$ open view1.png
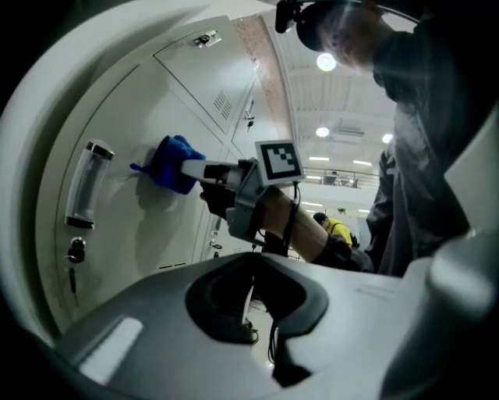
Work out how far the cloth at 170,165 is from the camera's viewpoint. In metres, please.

0.152

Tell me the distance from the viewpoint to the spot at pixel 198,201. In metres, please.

0.259

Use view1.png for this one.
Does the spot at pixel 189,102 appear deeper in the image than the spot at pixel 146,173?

Yes

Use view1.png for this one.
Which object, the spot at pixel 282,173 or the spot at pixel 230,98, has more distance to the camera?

spot at pixel 230,98

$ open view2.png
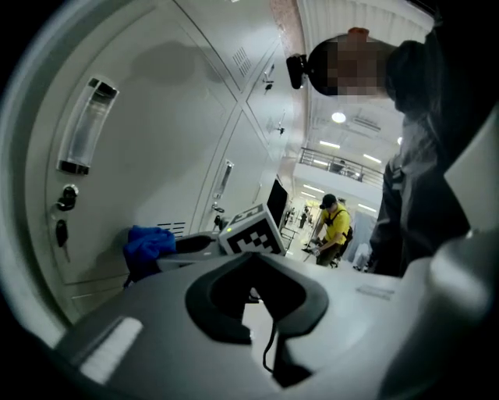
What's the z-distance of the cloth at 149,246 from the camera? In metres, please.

0.124

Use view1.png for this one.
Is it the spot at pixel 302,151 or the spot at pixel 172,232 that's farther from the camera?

spot at pixel 302,151

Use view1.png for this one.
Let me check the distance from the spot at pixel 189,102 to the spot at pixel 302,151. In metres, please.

5.225

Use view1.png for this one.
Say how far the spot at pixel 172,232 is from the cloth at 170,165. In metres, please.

0.130

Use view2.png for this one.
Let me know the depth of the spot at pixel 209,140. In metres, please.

0.226

